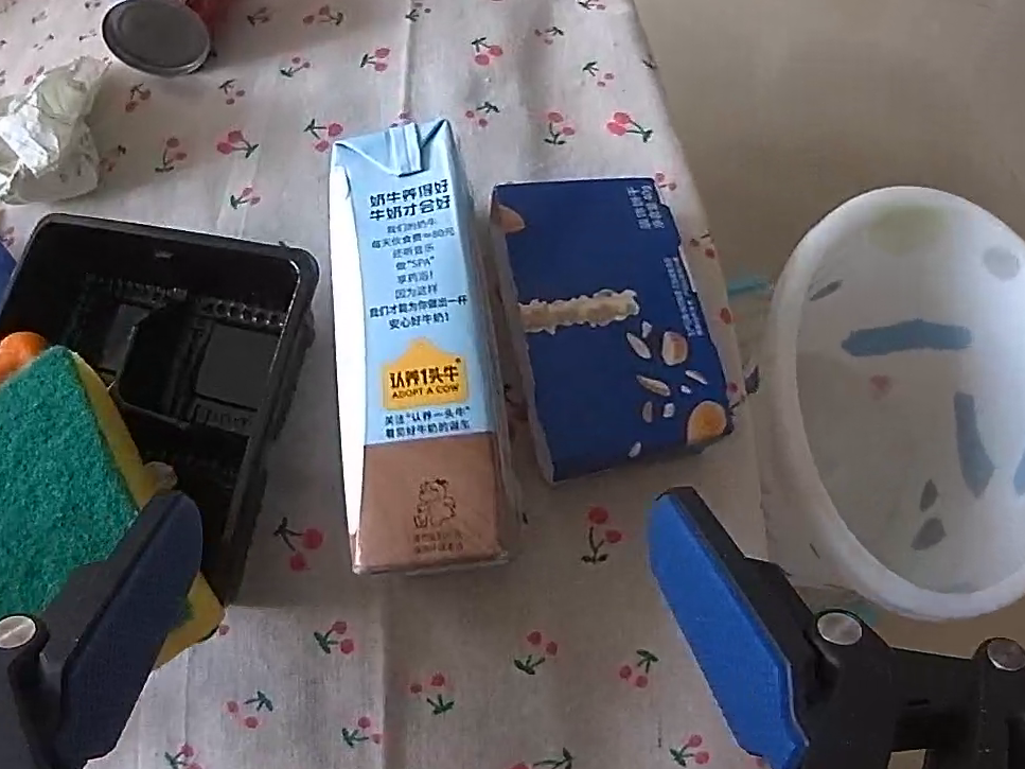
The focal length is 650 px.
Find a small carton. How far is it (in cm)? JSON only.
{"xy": [413, 348], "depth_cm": 15.2}
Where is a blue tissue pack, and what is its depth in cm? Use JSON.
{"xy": [614, 348], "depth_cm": 18.1}
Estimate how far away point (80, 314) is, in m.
0.22
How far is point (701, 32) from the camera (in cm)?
67.0
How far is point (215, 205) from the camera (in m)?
0.24
